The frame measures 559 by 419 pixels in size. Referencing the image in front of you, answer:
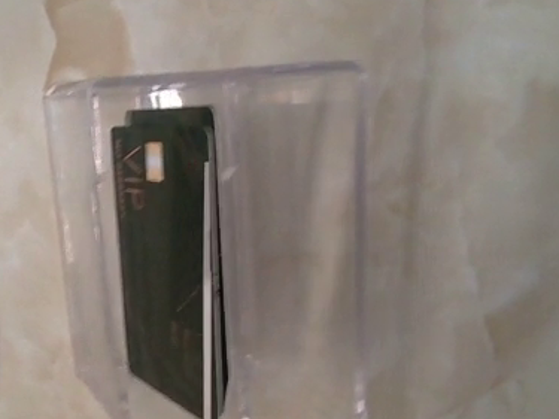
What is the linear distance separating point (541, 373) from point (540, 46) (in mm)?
129

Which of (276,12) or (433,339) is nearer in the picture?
(276,12)

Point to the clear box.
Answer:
[325, 257]

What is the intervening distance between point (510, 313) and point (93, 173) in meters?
0.170

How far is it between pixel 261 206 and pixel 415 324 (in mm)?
78

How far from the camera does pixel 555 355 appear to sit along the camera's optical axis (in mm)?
250

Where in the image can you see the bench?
(534, 181)

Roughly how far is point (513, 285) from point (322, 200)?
86 millimetres

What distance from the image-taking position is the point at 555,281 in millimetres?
244

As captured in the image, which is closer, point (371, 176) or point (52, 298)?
point (52, 298)

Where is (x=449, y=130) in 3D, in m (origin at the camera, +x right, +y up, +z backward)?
(0.060, 0.028, -0.223)

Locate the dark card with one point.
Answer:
(163, 257)

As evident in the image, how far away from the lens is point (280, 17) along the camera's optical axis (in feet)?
0.659

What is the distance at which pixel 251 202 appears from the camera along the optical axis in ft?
0.686

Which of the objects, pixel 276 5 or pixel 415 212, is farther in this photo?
pixel 415 212

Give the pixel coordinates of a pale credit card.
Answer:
(206,315)

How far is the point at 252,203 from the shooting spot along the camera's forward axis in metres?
0.209

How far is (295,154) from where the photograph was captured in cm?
21.0

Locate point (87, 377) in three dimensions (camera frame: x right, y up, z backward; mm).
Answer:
(-70, -62, -204)

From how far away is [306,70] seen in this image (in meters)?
0.206

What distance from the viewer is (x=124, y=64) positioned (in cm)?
19.1
